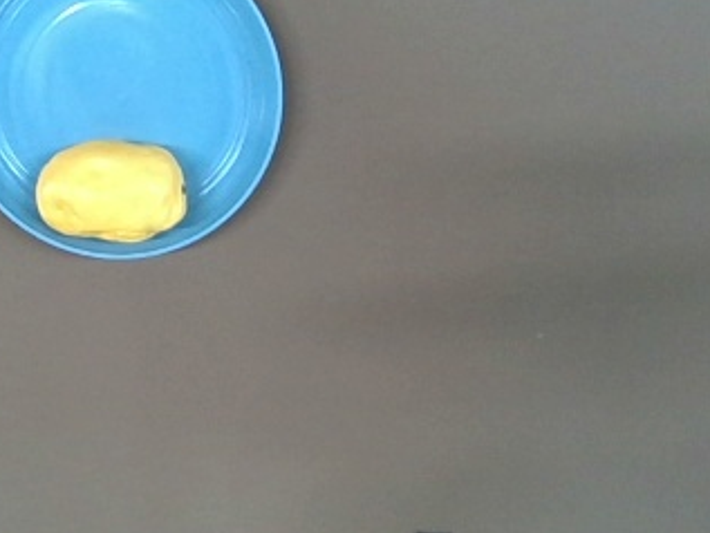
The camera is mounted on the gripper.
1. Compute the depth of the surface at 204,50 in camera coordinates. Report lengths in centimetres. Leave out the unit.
51.6
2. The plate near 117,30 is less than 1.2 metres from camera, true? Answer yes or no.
yes
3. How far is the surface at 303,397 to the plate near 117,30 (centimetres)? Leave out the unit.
26.9
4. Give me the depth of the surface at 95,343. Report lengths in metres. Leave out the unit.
0.561
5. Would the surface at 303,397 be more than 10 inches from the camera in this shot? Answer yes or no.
yes
